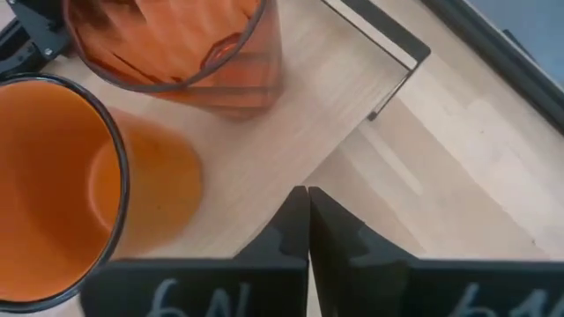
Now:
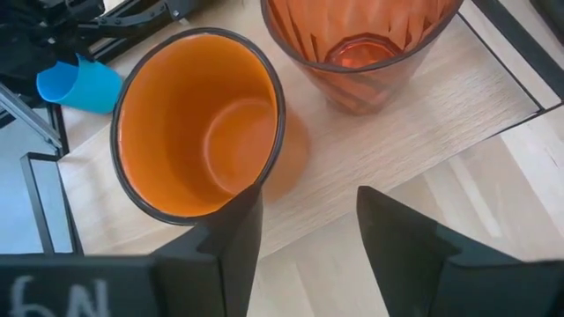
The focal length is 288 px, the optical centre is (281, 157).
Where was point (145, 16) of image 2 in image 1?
[13, 61]
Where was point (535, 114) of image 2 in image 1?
[407, 76]
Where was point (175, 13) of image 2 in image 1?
[48, 52]
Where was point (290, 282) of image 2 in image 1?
hidden
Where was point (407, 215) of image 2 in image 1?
on the gripper
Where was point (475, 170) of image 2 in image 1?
[387, 136]
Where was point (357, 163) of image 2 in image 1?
[262, 167]
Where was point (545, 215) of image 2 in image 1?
[454, 160]
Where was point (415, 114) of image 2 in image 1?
[303, 103]
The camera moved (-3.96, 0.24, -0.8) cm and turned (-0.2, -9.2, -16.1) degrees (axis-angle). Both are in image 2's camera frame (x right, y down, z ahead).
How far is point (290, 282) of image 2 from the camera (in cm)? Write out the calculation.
In image 1: hidden, so can't triangulate
Estimated depth ≈ 36.4 cm
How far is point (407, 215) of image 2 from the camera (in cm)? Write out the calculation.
In image 1: it moves with the camera, so can't triangulate
Estimated depth ≈ 8.4 cm
